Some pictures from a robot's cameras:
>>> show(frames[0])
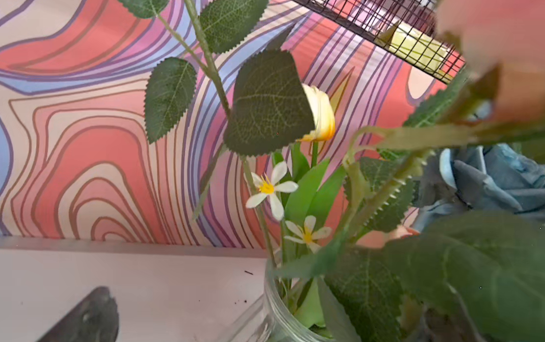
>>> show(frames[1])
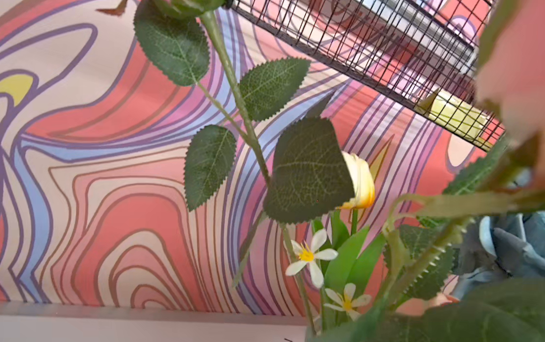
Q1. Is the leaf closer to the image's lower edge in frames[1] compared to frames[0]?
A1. yes

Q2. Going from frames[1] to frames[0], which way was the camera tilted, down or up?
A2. down

